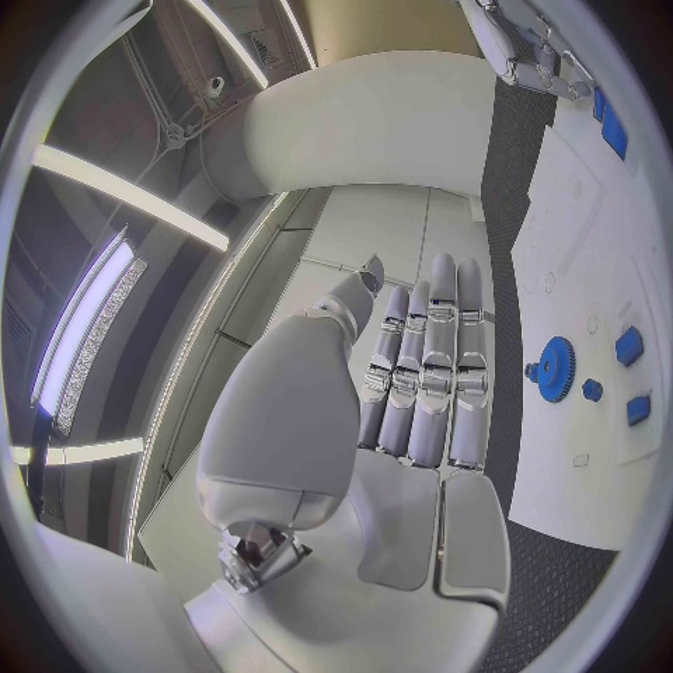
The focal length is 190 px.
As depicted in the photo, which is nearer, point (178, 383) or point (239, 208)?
point (178, 383)

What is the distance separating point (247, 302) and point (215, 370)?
0.531 m

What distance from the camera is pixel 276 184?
1.366m

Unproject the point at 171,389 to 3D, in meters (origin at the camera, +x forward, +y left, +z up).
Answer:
(0.964, 1.119, -0.272)

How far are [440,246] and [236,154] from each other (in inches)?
65.91

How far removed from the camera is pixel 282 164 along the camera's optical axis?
1184 millimetres

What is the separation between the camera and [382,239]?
128.0cm

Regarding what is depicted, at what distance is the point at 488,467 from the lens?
0.769 ft

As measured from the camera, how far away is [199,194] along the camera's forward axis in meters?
1.224

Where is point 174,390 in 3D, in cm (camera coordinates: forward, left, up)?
(104.1, 117.7, -30.0)

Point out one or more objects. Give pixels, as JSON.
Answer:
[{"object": "gear", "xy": [555, 372]}]

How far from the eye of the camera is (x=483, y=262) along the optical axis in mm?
1081

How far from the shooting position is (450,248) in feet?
3.803

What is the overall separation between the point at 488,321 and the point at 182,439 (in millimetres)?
2256

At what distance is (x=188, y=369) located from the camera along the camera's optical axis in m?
1.140

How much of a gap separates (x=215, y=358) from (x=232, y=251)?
0.691m

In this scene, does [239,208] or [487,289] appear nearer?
[487,289]

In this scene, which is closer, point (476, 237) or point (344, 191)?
point (476, 237)
